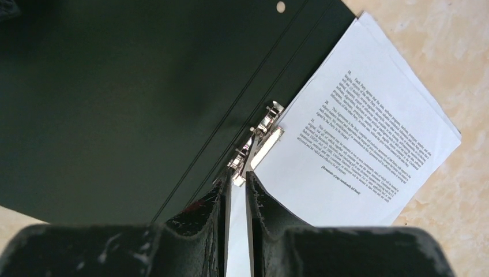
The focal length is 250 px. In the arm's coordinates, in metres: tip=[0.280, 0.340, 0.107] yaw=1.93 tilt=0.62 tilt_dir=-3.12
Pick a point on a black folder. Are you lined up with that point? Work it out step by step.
Black folder: at (141, 81)
Going straight down, the gripper lands at: (217, 135)
Error right in the image ≈ -0.061 m
Error up in the image ≈ 0.050 m
Image right, in the arm's axes = (cos(yaw), sin(yaw)) = (cos(1.93), sin(1.93)) = (-0.352, 0.936)
Image up, in the arm's axes = (-sin(yaw), cos(yaw)) = (-0.936, -0.352)
Move = error right × image right + error up × image up = -0.061 × (-0.352, 0.936) + 0.050 × (-0.936, -0.352) = (-0.025, -0.075) m
New position = tip + move = (0.280, 0.340) + (-0.025, -0.075) = (0.255, 0.265) m
Length of the move = √((-0.025)² + (-0.075)²) = 0.079 m
Lined up (within 0.02 m)? 0.079 ≥ 0.02, so no
